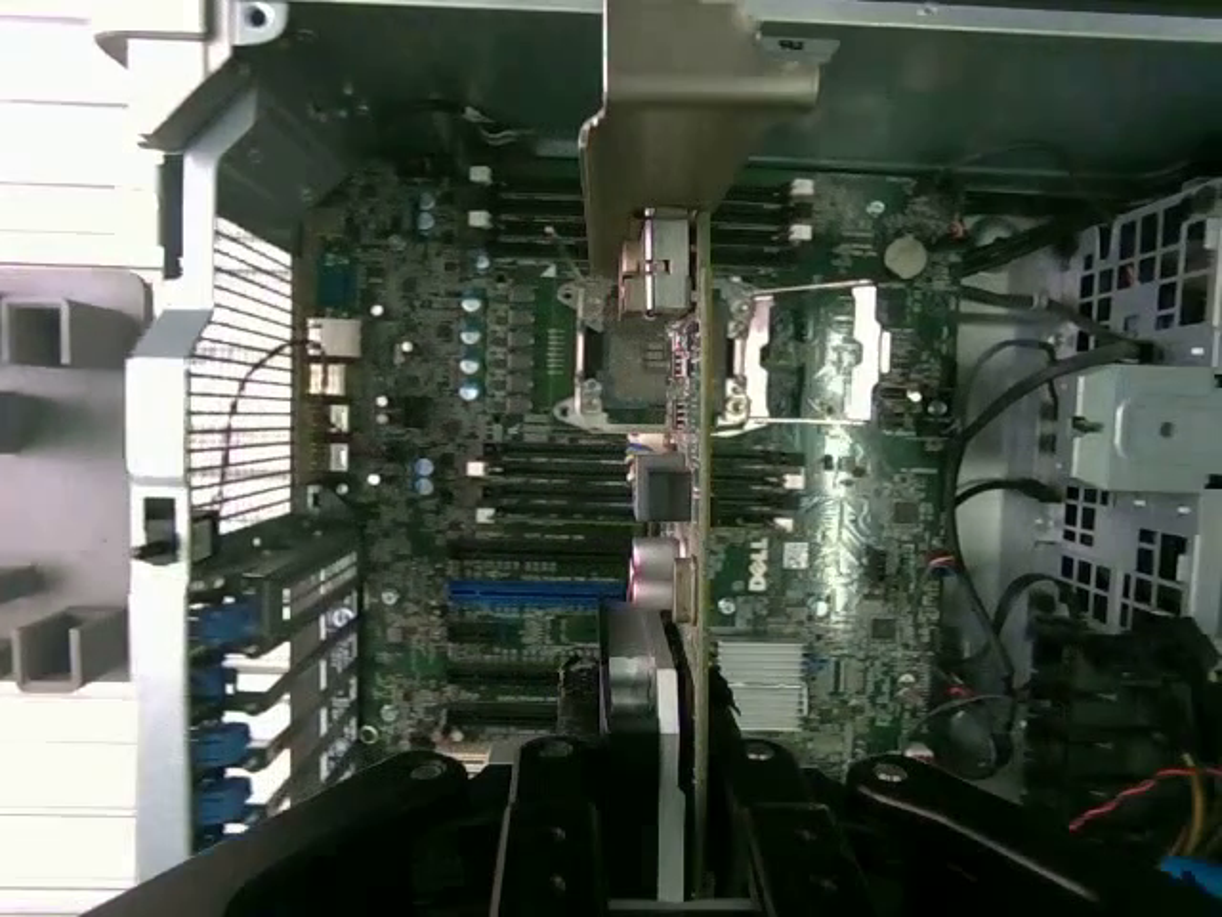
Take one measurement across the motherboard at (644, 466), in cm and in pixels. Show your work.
True size ≈ 29.8 cm
Edge pixels: (312, 460), (938, 473)
Apparent size = √((938 - 312)² + (473 - 460)²) = 626 px
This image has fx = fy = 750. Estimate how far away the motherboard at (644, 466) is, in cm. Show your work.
Depth = focal length × true size / apparent size = 750 × 29.8 / 626 = 35.7 cm
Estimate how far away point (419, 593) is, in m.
0.367
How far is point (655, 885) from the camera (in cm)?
11.0
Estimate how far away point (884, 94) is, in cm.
26.9
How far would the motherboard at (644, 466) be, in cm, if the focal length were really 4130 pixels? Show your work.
Depth = focal length × true size / apparent size = 4130 × 29.8 / 626 = 196.6 cm
